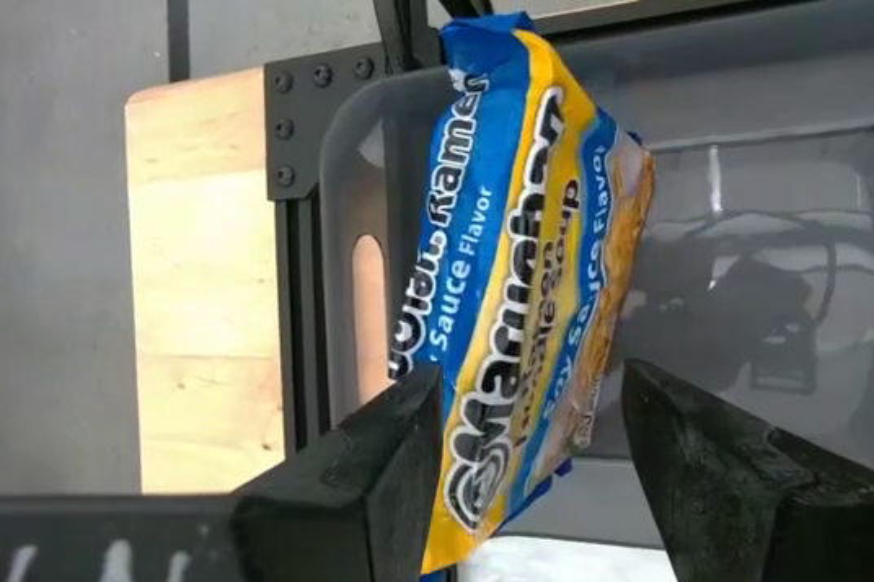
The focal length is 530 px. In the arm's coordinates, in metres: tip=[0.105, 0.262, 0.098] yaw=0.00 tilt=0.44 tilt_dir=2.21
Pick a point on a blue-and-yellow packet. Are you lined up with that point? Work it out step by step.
Blue-and-yellow packet: pixel (516, 279)
Spot straight below the gripper: (555, 373)
Offset right in the image ~ -0.005 m
Offset up in the image ~ 0.024 m
Image right, in the arm's axes = (cos(yaw), sin(yaw)) = (cos(0.00), sin(0.00)) = (1.000, 0.000)
Image up, in the arm's axes = (-sin(yaw), cos(yaw)) = (0.000, 1.000)
Move = offset right * image right + offset up * image up = -0.005 * (1.000, 0.000) + 0.024 * (0.000, 1.000) = (-0.005, 0.024) m
New position = tip + move = (0.105, 0.262) + (-0.005, 0.024) = (0.100, 0.286) m
Distance to move = sqrt((-0.005)**2 + 0.024**2) = 0.025 m
Lined up (within 0.02 m)? 0.025 >= 0.02, so no
